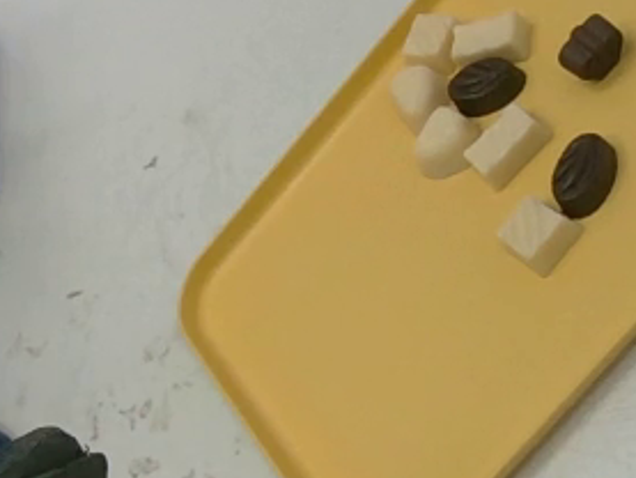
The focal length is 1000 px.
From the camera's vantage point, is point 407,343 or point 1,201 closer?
point 407,343

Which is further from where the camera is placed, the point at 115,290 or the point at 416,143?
the point at 115,290

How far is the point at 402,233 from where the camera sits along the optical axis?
476mm

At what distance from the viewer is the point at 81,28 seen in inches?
29.01

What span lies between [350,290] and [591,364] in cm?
13.6

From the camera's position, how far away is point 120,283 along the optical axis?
597mm

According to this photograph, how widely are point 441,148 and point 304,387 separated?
0.427 ft

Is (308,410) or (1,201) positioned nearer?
(308,410)

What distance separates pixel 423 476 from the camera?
0.415 meters

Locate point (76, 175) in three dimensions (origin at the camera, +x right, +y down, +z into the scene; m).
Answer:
(-0.154, -0.040, 0.667)

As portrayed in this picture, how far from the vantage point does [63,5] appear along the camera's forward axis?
767 millimetres

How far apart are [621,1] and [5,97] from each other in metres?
0.481

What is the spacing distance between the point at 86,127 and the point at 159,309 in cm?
17.6

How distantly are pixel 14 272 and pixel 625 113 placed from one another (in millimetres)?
416

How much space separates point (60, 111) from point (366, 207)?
30.0 cm

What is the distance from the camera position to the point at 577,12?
18.28 inches

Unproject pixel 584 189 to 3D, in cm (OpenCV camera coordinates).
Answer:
(11.1, -2.0, 41.0)

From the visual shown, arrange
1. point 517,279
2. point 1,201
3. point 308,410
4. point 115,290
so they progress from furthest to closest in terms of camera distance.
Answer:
1. point 1,201
2. point 115,290
3. point 308,410
4. point 517,279

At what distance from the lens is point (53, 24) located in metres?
0.763

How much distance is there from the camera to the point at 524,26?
0.472 metres

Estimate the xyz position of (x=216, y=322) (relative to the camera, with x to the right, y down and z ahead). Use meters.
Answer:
(-0.052, 0.045, 0.531)

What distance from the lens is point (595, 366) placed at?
0.379 m

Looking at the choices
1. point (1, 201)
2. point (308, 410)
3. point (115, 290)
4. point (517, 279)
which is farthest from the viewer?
point (1, 201)
